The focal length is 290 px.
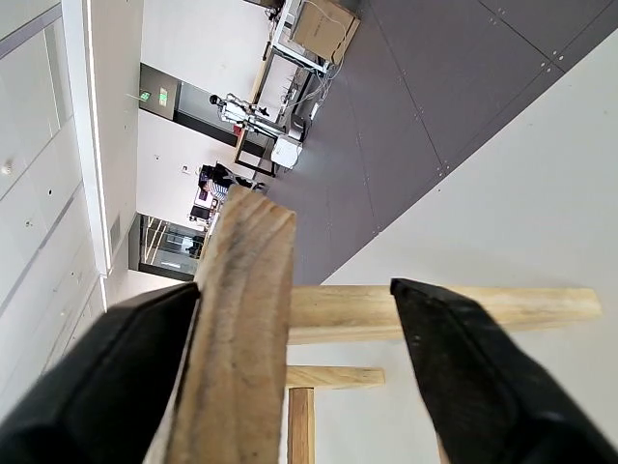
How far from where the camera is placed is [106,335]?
0.199 ft

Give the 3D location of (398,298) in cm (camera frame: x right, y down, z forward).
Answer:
(3.1, 1.4, 9.6)

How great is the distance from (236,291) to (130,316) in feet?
0.094

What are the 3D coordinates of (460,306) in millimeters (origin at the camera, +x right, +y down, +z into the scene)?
(36, 12, 69)

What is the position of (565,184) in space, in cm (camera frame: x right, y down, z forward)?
(18.7, -5.2, 21.0)

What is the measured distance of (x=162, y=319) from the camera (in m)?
0.075

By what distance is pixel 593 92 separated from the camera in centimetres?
20.7

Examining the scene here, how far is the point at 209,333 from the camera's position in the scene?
80 millimetres

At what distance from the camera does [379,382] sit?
309 mm

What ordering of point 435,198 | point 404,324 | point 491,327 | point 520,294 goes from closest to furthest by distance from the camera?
point 491,327 → point 404,324 → point 520,294 → point 435,198

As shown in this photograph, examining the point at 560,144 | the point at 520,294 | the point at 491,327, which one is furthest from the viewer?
the point at 560,144

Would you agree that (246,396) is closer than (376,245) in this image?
Yes

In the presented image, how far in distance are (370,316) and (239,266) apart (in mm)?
58

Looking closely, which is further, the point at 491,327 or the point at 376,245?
the point at 376,245

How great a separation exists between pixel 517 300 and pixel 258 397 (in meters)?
0.144

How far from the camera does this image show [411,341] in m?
0.087

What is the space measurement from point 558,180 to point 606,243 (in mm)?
59

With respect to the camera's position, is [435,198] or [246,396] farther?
[435,198]

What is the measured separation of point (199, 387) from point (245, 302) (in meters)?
0.025

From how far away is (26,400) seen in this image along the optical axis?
0.161 ft

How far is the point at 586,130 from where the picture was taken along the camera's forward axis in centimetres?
20.4

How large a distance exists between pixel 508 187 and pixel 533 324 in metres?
0.141

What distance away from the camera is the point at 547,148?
0.227m
